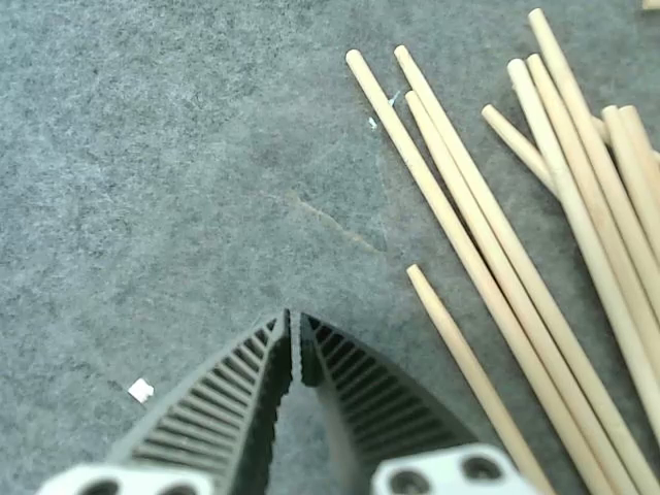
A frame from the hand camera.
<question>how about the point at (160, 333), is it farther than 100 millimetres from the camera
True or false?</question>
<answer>True.</answer>
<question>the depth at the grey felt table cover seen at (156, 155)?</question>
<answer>142 millimetres.</answer>
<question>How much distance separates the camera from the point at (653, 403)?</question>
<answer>118 millimetres.</answer>
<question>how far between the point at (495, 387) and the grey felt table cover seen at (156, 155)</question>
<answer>119 millimetres.</answer>
